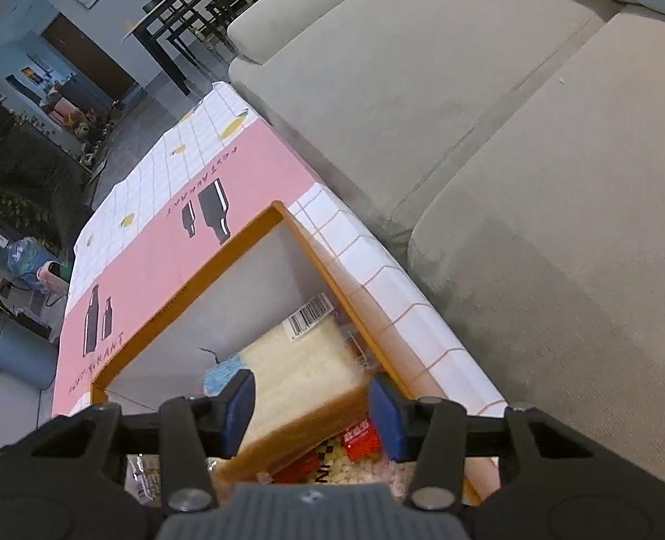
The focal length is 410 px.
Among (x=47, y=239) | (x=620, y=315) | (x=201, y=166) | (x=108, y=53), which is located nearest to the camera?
(x=620, y=315)

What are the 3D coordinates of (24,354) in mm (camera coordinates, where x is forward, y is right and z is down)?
(1511, -1428, 385)

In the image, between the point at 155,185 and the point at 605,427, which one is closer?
the point at 605,427

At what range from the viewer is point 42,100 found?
154.65 inches

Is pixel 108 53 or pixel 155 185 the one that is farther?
pixel 108 53

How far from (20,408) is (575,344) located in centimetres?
213.4

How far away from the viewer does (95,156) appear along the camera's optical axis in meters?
3.969

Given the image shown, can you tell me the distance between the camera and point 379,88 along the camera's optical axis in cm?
49.9

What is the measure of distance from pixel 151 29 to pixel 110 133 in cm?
157.3

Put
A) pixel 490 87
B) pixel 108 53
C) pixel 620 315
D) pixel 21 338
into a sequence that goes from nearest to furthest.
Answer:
1. pixel 620 315
2. pixel 490 87
3. pixel 21 338
4. pixel 108 53

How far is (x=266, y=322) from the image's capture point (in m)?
0.320

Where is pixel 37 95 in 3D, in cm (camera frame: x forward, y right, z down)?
(388.1, -364.0, -222.5)

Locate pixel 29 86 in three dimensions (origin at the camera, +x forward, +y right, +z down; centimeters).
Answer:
(378.5, -373.3, -234.7)

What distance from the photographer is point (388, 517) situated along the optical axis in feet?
0.168

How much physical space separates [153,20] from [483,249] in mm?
3418

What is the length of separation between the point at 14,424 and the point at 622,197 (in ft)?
7.069

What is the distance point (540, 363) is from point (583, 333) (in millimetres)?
33

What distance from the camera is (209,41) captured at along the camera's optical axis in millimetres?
3826

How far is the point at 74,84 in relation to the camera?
163.41 inches

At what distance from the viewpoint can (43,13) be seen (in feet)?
11.030

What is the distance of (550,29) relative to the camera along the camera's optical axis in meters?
0.370

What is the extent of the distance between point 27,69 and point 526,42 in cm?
564.6
